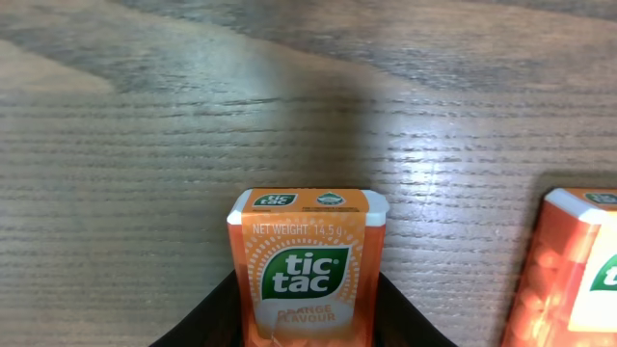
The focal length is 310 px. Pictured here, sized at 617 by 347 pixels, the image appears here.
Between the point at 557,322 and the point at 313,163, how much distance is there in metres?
0.08

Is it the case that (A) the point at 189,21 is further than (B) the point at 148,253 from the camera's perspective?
No

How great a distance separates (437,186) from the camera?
0.09 metres

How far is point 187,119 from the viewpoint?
0.275 feet

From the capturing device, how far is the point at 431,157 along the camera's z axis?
88 millimetres

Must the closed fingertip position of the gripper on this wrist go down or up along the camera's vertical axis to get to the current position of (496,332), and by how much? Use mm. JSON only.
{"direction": "down", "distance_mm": 19}

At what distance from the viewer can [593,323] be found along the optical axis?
8.6 cm

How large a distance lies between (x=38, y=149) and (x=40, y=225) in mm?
24

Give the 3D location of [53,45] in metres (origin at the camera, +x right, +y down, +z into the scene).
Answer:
(-0.062, -0.032, 0.078)

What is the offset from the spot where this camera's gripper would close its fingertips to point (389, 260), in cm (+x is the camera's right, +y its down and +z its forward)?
(2.7, -0.9, 0.1)

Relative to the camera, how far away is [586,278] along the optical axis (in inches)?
3.22

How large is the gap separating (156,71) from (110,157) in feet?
0.09

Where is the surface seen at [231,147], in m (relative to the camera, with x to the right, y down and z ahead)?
(-0.019, -0.007, 0.086)

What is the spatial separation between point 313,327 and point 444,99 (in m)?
0.07

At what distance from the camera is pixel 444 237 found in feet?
0.31

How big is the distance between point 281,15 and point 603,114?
9.0 cm

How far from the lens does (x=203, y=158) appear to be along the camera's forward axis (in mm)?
87

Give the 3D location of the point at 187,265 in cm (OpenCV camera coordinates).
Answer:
(-3.6, 2.9, 9.8)

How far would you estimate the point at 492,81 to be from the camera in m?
0.08

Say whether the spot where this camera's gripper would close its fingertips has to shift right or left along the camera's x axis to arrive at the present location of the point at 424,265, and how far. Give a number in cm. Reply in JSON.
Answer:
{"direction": "right", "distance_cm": 3.9}

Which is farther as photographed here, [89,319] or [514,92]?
[89,319]

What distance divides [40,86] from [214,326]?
7.6 centimetres

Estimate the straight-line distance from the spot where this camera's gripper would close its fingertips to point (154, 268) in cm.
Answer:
4.7

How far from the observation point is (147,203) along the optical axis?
9.1cm

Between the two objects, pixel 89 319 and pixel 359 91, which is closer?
pixel 359 91
